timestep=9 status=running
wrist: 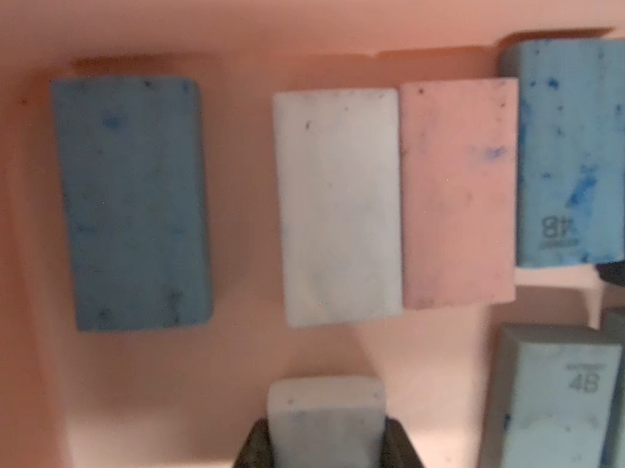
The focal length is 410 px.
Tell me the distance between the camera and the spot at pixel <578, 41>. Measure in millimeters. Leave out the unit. 78
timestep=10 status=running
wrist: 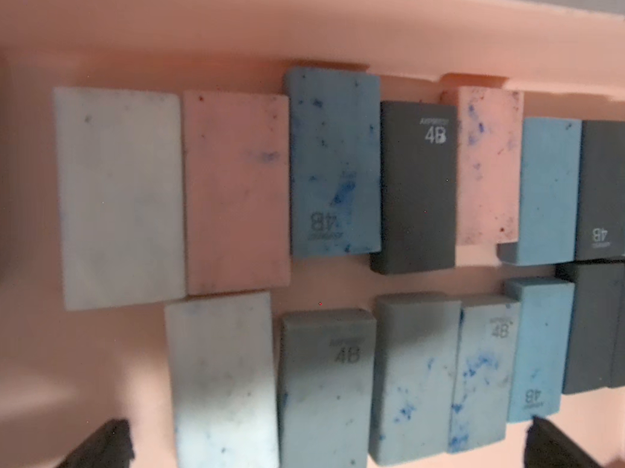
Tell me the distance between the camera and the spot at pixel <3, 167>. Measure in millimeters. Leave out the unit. 91
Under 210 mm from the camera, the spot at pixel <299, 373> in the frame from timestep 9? yep
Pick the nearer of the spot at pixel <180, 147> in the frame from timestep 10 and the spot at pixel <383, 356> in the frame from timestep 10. spot at pixel <180, 147> in the frame from timestep 10
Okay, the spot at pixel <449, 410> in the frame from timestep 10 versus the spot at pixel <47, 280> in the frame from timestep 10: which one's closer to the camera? spot at pixel <47, 280> in the frame from timestep 10
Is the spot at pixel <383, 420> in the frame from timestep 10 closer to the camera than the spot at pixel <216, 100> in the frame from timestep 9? nope
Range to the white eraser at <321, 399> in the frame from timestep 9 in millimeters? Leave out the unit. 87
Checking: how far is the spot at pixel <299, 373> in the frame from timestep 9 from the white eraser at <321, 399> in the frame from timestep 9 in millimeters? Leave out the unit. 11
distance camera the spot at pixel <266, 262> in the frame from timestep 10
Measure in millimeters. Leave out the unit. 107
